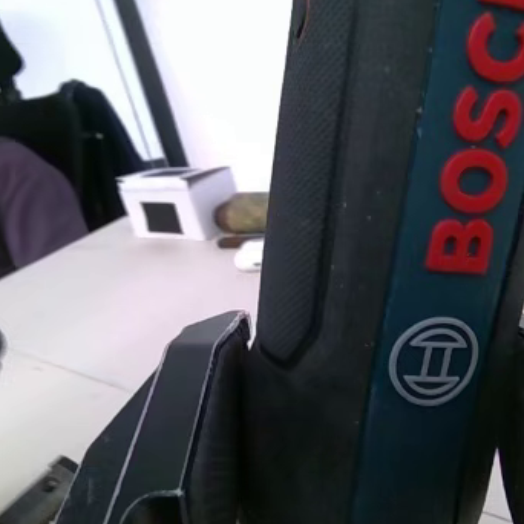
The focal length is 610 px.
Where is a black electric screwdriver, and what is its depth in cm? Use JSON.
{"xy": [434, 60], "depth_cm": 6.0}
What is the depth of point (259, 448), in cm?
8.2
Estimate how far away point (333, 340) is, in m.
0.07
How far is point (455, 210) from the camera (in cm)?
6.5
